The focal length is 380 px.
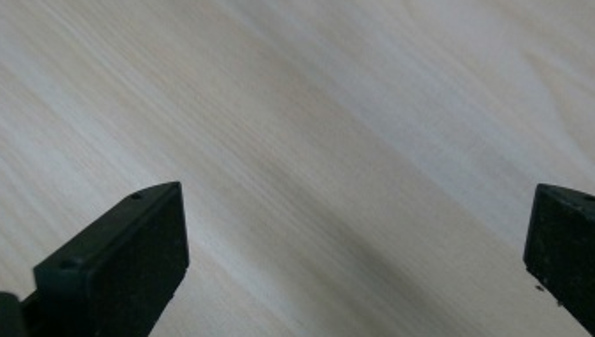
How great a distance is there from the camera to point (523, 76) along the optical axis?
0.16m

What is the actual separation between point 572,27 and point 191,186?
178 millimetres

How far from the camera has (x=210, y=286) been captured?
0.15m

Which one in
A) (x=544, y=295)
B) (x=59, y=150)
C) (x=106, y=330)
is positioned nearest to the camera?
(x=106, y=330)

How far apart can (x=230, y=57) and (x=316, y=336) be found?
12.2cm

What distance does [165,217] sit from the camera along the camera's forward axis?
0.282 ft

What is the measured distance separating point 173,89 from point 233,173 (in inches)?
1.80

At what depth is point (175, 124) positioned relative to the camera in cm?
16.6

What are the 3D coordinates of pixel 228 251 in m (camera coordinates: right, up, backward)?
(-0.028, -0.034, -0.156)

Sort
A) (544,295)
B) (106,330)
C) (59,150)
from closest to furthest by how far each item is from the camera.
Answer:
(106,330), (544,295), (59,150)

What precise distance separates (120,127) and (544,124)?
0.18 m

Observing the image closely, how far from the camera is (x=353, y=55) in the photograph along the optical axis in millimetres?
165

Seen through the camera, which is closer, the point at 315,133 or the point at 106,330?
the point at 106,330

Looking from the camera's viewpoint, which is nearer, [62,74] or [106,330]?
[106,330]

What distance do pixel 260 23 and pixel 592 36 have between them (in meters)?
0.14

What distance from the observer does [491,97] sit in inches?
6.23

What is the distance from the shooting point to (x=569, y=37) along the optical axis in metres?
0.16

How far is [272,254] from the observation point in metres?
0.15

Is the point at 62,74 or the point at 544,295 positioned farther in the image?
the point at 62,74

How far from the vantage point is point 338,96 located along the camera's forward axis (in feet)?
0.54

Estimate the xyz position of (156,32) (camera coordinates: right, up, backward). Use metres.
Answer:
(-0.062, 0.060, -0.174)

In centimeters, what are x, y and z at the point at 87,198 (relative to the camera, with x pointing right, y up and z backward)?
(-8.7, -1.3, -16.4)

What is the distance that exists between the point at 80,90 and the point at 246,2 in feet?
0.27
